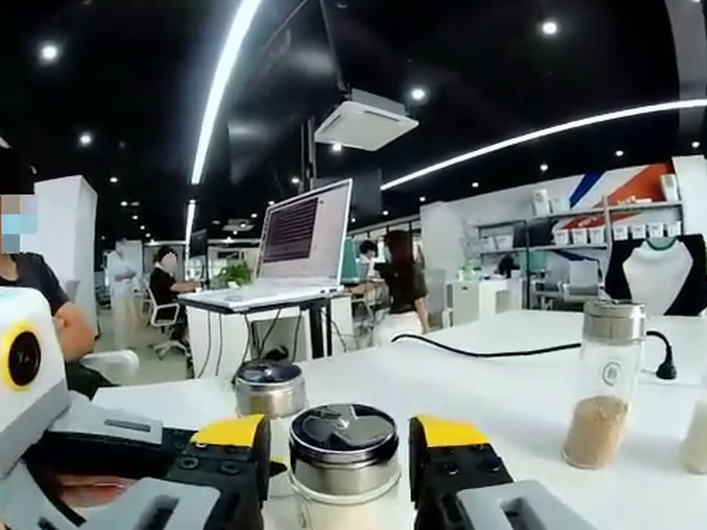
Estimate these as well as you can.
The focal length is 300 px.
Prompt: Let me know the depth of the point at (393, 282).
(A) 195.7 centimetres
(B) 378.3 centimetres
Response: A

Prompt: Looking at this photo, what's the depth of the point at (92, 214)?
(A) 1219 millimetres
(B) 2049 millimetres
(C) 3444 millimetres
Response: C

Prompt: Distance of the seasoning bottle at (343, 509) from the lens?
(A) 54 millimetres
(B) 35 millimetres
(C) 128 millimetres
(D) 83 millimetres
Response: D

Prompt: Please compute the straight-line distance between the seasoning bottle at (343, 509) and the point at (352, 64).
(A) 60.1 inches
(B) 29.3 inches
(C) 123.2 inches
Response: C

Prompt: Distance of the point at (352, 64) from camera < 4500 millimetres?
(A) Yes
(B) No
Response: A

